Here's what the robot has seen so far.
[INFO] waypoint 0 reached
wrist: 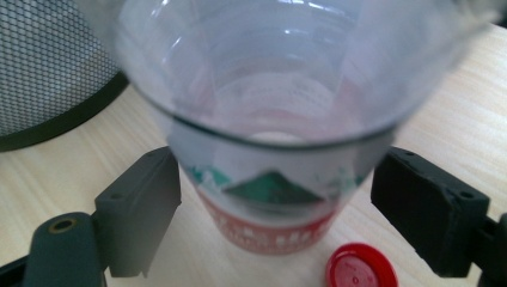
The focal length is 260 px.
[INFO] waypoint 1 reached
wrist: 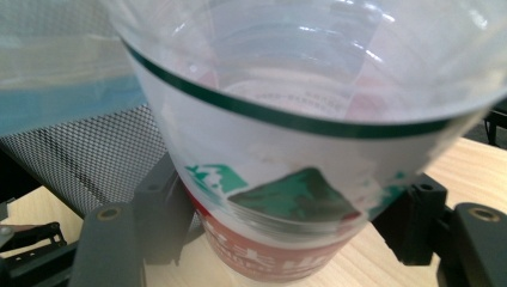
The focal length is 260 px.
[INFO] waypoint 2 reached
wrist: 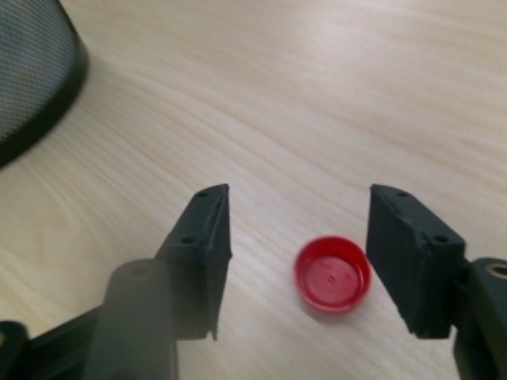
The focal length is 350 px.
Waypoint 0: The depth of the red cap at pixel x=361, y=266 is 13.3 centimetres.
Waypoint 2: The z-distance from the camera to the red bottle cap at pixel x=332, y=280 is 14.9 centimetres.
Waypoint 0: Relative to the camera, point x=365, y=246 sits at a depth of 13.1 centimetres.
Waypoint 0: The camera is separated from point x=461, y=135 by 18.1 centimetres.
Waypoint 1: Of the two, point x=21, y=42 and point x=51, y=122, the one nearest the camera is point x=21, y=42.
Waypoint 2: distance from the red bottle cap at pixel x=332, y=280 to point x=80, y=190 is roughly 15.6 centimetres
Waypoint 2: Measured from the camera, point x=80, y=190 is 21.1 centimetres away.
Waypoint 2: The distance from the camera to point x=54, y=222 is 20.2 centimetres.
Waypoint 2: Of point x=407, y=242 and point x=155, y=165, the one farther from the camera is point x=155, y=165.
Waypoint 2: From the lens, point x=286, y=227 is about 17.3 centimetres away.
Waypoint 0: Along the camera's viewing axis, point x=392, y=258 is 13.8 centimetres out.
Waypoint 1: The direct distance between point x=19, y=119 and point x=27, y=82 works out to 2.2 centimetres.
